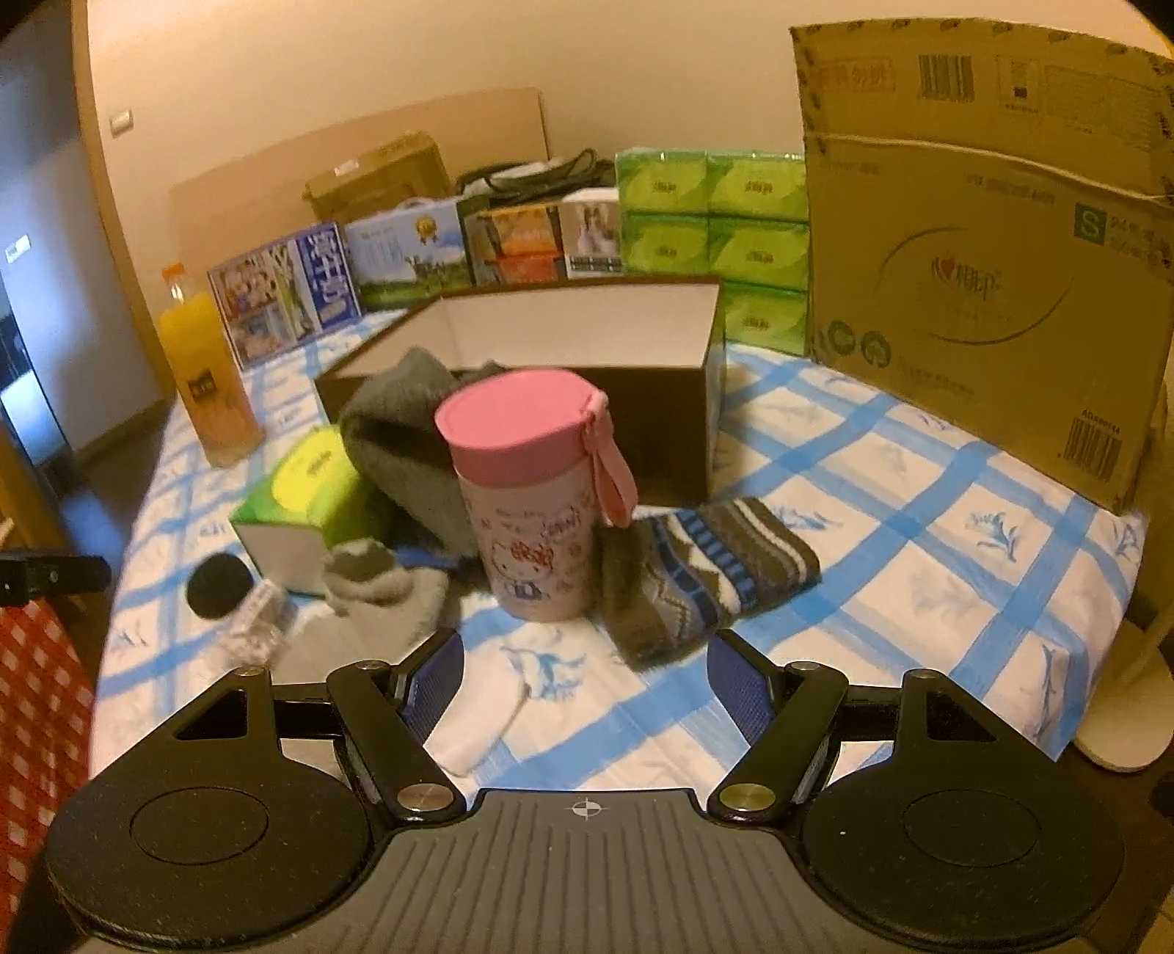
In the real world, how wide is the pink Hello Kitty cup?

Roughly 0.095 metres.

In terms of distance to the camera, which is greater: the pink Hello Kitty cup or the grey cloth located at [393, 442]?

The grey cloth.

How long is the pink Hello Kitty cup physically?

Roughly 0.157 metres.

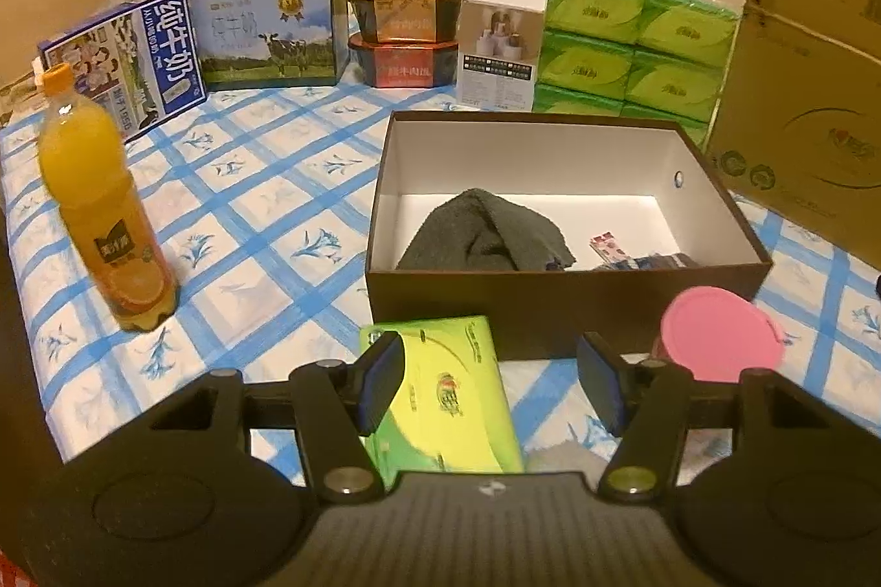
In terms of distance to the camera, which is greater: the green tissue pack located at [577, 63] or the grey fluffy cloth?

The green tissue pack.

How long is the green tissue pack located at [577, 63] physically?

Roughly 0.128 metres.

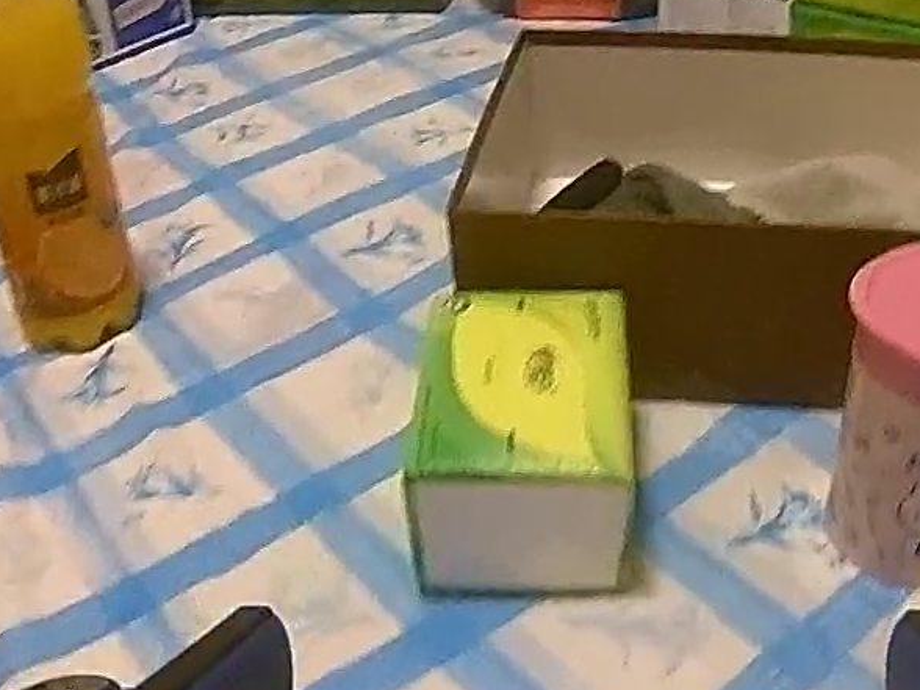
In terms of distance to the camera, which is greater: the green tissue pack located at [521, 463] or the orange juice bottle?

The orange juice bottle.

